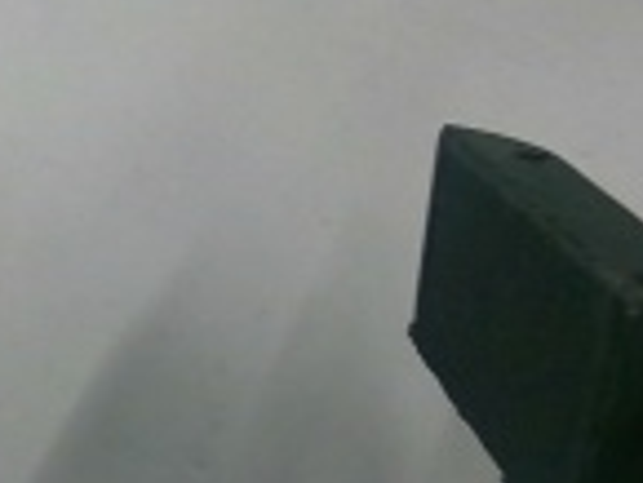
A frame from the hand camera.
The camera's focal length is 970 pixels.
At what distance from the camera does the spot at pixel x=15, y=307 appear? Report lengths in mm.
127 millimetres
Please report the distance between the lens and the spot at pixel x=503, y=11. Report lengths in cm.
15.6 centimetres
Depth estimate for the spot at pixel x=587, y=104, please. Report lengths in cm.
14.8 centimetres
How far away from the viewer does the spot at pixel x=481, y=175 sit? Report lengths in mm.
92 millimetres
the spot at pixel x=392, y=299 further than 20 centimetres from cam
no
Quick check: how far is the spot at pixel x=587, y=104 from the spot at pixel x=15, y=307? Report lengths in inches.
3.4 inches
